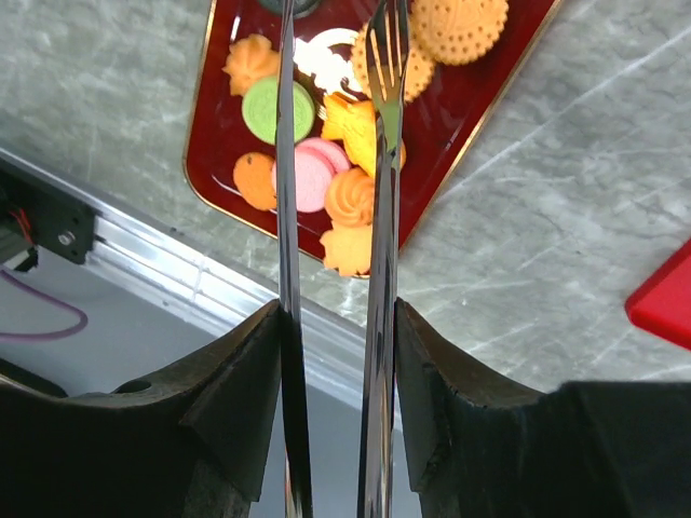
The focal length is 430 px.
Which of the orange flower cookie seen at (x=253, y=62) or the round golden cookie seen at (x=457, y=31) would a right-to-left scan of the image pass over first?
The round golden cookie
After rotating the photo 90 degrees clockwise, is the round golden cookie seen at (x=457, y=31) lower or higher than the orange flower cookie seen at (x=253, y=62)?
Lower
